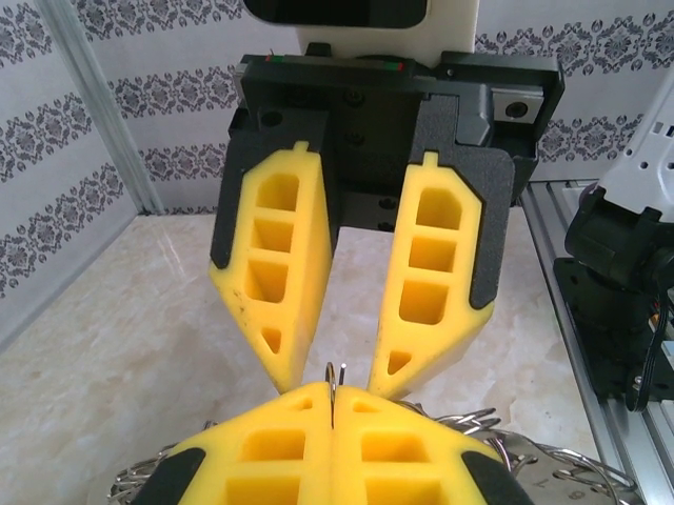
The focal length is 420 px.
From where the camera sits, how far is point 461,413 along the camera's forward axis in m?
0.388

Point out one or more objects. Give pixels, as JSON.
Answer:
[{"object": "keyring", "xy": [332, 375]}]

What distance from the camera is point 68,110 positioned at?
0.711m

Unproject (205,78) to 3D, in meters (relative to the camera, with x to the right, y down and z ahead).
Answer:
(-0.212, -0.303, 0.702)

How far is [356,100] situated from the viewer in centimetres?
11.8

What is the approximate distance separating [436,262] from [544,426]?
0.342 meters

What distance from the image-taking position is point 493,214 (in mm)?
100

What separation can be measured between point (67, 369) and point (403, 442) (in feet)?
1.866

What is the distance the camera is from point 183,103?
2.428ft

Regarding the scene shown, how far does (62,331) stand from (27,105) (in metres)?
0.361

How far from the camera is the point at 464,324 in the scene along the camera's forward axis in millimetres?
97

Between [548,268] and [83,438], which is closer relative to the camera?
[83,438]

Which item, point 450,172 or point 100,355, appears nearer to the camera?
point 450,172

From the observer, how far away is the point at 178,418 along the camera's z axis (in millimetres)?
433

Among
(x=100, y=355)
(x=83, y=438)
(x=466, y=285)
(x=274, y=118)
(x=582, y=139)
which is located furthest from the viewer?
(x=582, y=139)

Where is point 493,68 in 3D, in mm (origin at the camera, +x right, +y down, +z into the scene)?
(47, -54, 118)

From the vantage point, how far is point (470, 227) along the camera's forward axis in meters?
0.101

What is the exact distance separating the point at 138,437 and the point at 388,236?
417mm
